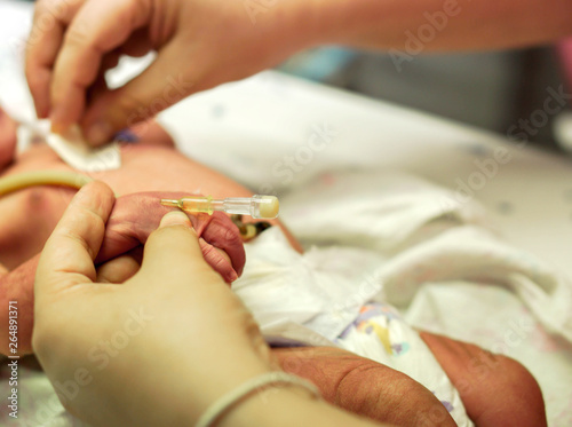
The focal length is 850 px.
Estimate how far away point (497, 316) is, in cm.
47.2
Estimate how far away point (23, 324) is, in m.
0.362
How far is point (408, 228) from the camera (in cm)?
50.6
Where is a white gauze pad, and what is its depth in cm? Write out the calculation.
Pixel: (84, 151)
Edges: (46, 139), (120, 164)
Size in pixels = √((120 - 46)² + (164 - 139)²) = 78 px
True size ≈ 4.3 cm
Distance from the camera = focal length × true size / size in pixels = 850 × 4.3 / 78 = 46.9 cm
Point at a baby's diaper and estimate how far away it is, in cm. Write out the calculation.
Pixel: (335, 309)
Edges: (246, 252), (470, 424)
Size in pixels = √((470 - 246)² + (424 - 252)²) = 282 px
True size ≈ 13.8 cm
Distance from the camera = focal length × true size / size in pixels = 850 × 13.8 / 282 = 41.6 cm
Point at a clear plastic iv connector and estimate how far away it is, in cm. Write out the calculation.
Pixel: (230, 205)
Edges: (161, 203), (279, 206)
Size in pixels = √((279 - 161)² + (206 - 203)²) = 118 px
True size ≈ 5.0 cm
Distance from the camera = focal length × true size / size in pixels = 850 × 5.0 / 118 = 36.0 cm
